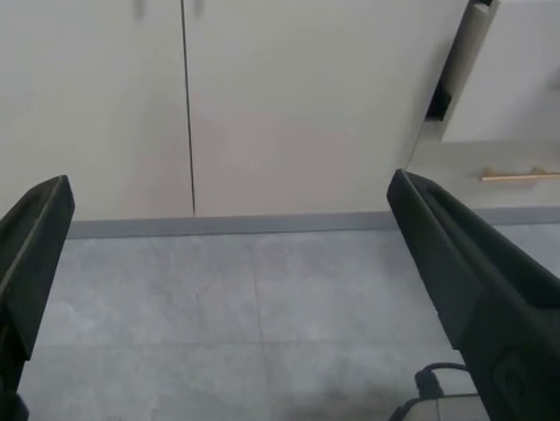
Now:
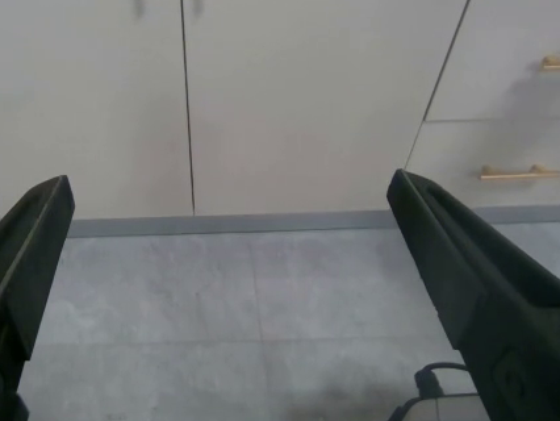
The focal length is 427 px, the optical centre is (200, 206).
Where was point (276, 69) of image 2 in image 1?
[277, 69]
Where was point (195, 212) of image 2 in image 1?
[195, 213]
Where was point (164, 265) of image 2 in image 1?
[165, 266]
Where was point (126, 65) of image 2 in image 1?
[127, 65]
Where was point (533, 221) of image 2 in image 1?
[533, 222]
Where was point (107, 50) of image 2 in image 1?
[107, 51]
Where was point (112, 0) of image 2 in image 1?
[112, 1]
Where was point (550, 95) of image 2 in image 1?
[550, 96]
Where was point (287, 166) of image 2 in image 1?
[287, 167]
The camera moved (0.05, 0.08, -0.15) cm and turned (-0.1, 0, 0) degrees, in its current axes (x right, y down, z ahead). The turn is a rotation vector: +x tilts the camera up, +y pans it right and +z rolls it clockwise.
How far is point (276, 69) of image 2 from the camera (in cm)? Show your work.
Match in image 1: (277, 69)
Lens distortion: small
Corrected for the turn = (277, 69) rotated by (0.1, 0, 0) degrees = (277, 68)
Shift in x = 277 - 276 = 1 px, too small to triangulate
Depth by eye: about 69.8 cm
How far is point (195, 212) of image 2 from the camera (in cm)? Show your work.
Match in image 1: (195, 213)
Lens distortion: small
Corrected for the turn = (195, 213) rotated by (0.1, 0, 0) degrees = (195, 212)
Shift in x = 195 - 195 = 0 px, too small to triangulate
Depth by eye: about 93.2 cm
